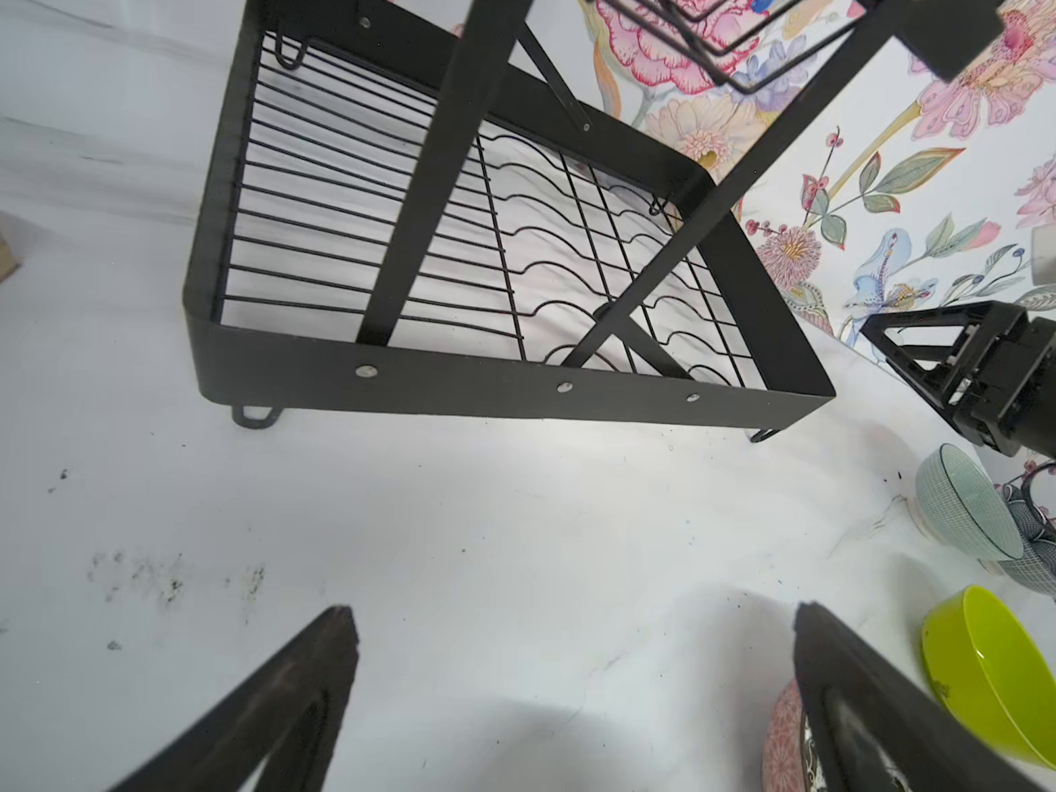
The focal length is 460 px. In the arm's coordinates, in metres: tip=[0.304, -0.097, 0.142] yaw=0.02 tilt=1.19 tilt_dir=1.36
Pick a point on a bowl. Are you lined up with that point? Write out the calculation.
Bowl: at (968, 680)
Going straight down, the gripper lands at: (406, 700)
Offset right in the image ≈ 0.385 m
Offset up in the image ≈ 0.019 m
Image right, in the arm's axes = (cos(yaw), sin(yaw)) = (cos(0.02), sin(0.02)) = (1.000, 0.020)
Image up, in the arm's axes = (-sin(yaw), cos(yaw)) = (-0.020, 1.000)
Move = offset right × image right + offset up × image up = 0.385 × (1.000, 0.020) + 0.019 × (-0.020, 1.000) = (0.385, 0.027) m
Goal = tip + move = (0.304, -0.097) + (0.385, 0.027) = (0.689, -0.070) m
Length of the move = √(0.385² + 0.027²) = 0.386 m
Lined up (within 0.02 m)? 0.386 ≥ 0.02, so no
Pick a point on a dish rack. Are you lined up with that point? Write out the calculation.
Dish rack: at (463, 311)
Going straight down, the gripper lands at: (406, 700)
Offset right in the image ≈ -0.008 m (measured parallel to the ground, though from here the point appears right of the landing spot)
Offset up in the image ≈ 0.199 m
Image right, in the arm's axes = (cos(yaw), sin(yaw)) = (cos(0.02), sin(0.02)) = (1.000, 0.020)
Image up, in the arm's axes = (-sin(yaw), cos(yaw)) = (-0.020, 1.000)
Move = offset right × image right + offset up × image up = -0.008 × (1.000, 0.020) + 0.199 × (-0.020, 1.000) = (-0.012, 0.199) m
Goal = tip + move = (0.304, -0.097) + (-0.012, 0.199) = (0.292, 0.102) m
Length of the move = √((-0.012)² + 0.199²) = 0.199 m
Lined up (within 0.02 m)? 0.199 ≥ 0.02, so no
